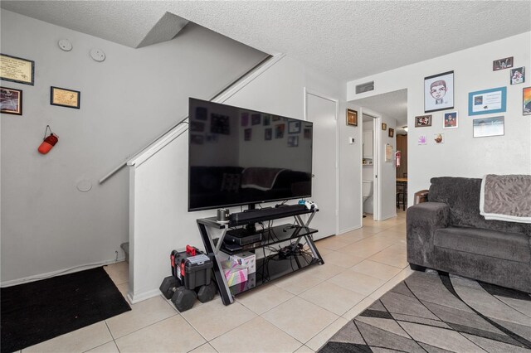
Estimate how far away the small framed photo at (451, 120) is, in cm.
315.2
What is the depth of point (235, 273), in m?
2.170
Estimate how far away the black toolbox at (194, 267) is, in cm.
193.6
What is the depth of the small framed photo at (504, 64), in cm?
280.1
